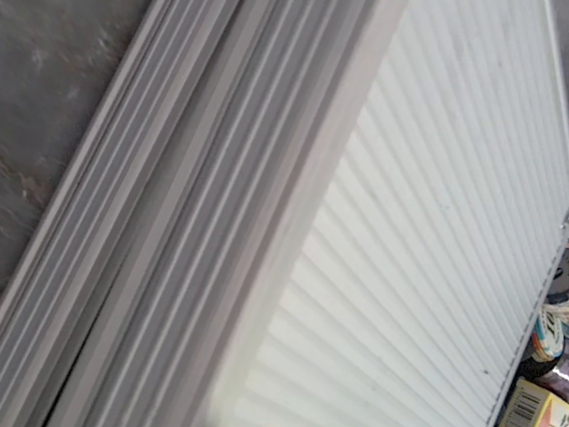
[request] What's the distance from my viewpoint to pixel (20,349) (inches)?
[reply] 4.4 in
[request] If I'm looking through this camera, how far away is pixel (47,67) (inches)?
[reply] 4.9 in
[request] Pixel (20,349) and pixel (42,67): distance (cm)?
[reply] 6.3 cm
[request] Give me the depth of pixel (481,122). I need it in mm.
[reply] 162 mm
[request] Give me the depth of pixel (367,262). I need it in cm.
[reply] 13.0 cm
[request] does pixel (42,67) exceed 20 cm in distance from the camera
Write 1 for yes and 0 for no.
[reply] 0
